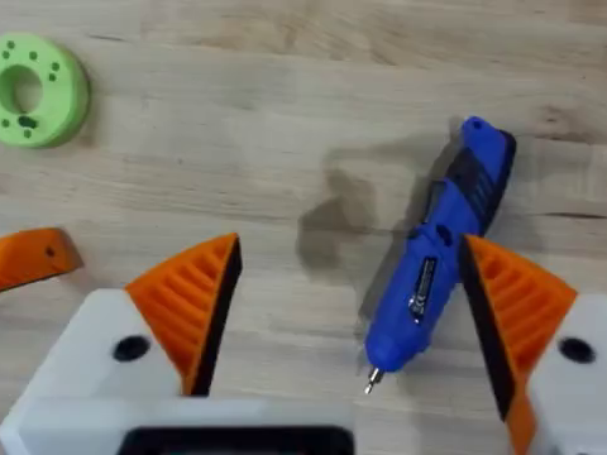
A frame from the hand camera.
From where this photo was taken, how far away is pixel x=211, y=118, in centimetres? Depth: 38.5 cm.
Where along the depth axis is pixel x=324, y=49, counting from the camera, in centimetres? Maybe 36.8 cm.
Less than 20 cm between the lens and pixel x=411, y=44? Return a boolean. false
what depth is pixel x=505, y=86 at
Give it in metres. 0.353 m, roughly.
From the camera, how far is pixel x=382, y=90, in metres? Depth: 0.365 m.
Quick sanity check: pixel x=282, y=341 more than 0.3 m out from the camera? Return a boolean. true
